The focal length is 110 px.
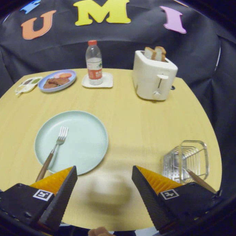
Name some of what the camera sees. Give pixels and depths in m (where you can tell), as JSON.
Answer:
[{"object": "wire cutlery holder", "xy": [187, 160]}, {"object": "pale green plate", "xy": [85, 140], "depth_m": 0.285}, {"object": "fork", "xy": [53, 151], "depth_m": 0.229}, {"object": "wooden-handled utensil", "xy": [200, 180]}]

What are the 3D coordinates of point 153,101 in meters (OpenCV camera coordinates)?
(0.143, -0.075, 0.421)

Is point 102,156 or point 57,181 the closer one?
point 57,181

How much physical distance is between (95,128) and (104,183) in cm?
17.1

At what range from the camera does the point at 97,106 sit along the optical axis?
1.272 ft

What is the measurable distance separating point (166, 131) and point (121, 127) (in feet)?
0.484

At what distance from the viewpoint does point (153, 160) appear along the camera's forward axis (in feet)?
0.854

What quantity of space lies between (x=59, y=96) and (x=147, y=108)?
360 mm

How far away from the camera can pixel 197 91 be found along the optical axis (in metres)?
0.761

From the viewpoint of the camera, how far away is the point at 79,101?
0.401m

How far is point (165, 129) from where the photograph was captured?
0.332 m

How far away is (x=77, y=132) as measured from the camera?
0.300m

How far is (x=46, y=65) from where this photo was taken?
2.059 ft

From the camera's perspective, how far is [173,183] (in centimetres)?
8.4

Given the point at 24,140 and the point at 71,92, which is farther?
the point at 71,92

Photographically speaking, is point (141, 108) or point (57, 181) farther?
point (141, 108)

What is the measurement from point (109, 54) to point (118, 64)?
0.326ft

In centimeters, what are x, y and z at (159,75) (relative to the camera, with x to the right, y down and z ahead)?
(13.6, -15.4, 31.7)
